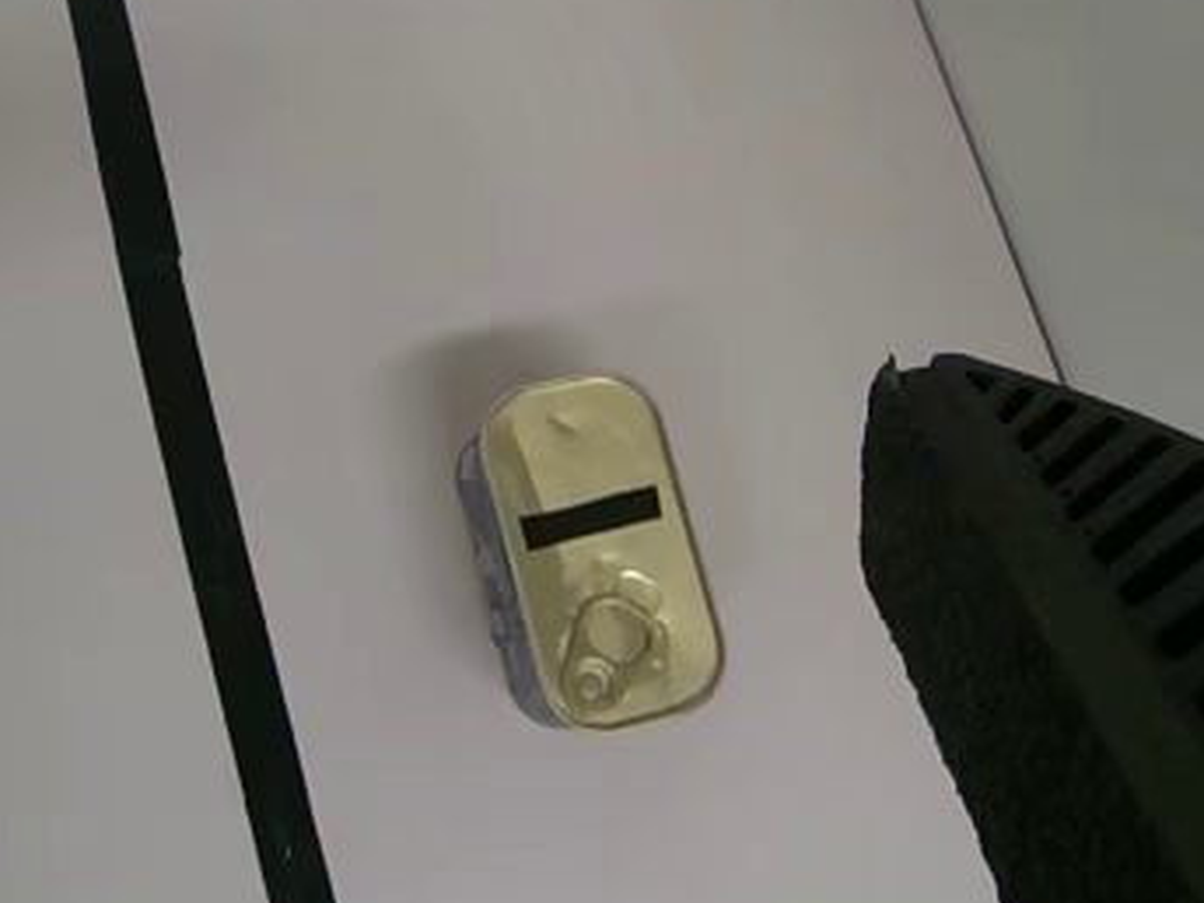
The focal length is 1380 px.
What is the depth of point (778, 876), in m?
0.425
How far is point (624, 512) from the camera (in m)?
0.401
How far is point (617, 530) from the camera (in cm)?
40.0
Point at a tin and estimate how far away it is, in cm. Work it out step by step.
Pixel: (596, 558)
Edge pixels: (543, 384), (632, 726)
Size in the image = sqrt((632 - 543)^2 + (726 - 384)^2) = 353 px
Real size: about 10.0 cm
Depth = focal length * real size / size in the image = 1380 * 10.0 / 353 = 39.1 cm
